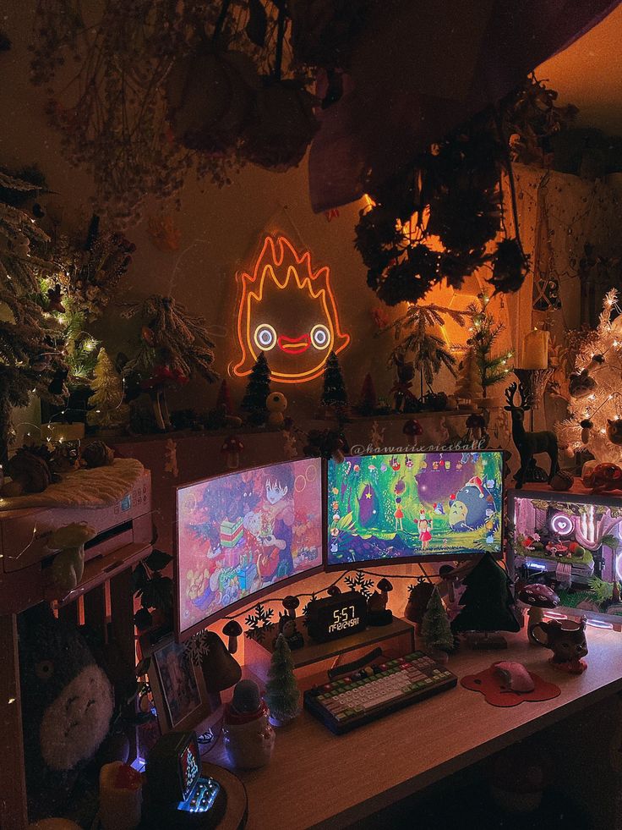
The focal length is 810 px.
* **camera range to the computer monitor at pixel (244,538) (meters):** 1.82
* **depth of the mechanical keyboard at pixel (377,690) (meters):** 1.76
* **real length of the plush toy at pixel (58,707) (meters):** 0.34
